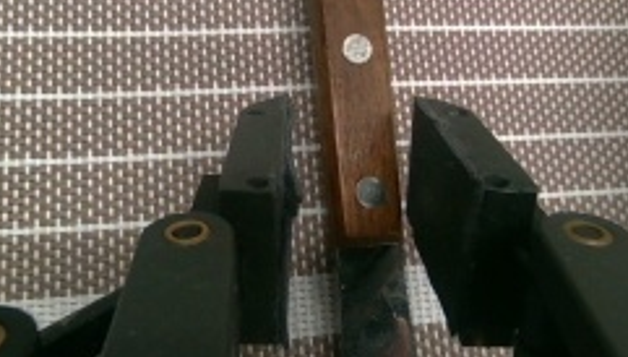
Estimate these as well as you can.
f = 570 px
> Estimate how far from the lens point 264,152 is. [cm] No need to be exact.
Somewhere near 8 centimetres.
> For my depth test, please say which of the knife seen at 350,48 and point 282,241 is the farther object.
It would be the knife seen at 350,48.
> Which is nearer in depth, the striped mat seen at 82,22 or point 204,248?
Point 204,248 sits closer.
